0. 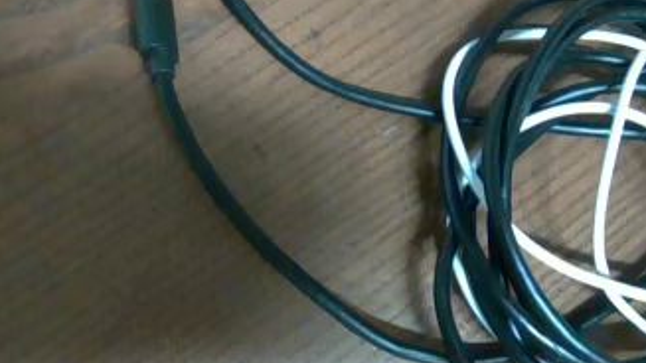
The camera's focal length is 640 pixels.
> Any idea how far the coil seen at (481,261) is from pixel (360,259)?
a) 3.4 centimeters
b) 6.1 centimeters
a
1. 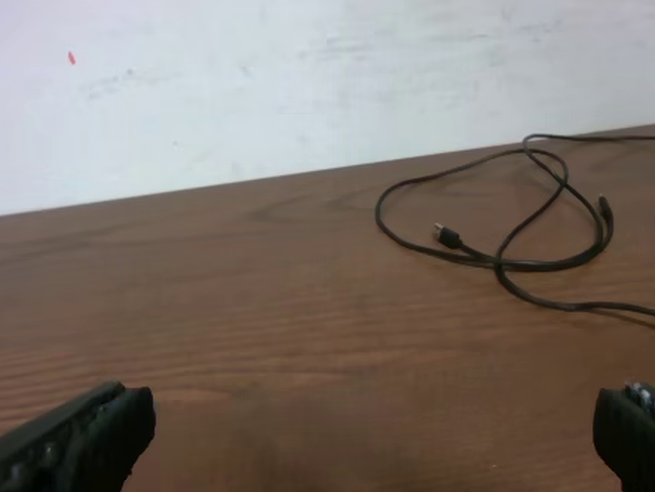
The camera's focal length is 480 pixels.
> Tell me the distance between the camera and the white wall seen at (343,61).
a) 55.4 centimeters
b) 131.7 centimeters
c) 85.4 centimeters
a
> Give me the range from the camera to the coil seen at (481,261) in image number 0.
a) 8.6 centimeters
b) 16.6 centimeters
b
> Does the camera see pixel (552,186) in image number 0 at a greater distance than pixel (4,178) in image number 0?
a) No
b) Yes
b
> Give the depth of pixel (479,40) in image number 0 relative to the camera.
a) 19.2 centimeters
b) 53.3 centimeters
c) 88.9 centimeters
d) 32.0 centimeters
a
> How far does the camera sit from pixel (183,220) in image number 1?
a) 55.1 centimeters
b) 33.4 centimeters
a
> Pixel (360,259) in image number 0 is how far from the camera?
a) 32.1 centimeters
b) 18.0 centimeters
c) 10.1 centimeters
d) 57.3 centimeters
b
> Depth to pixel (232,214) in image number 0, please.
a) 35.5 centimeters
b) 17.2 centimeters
b
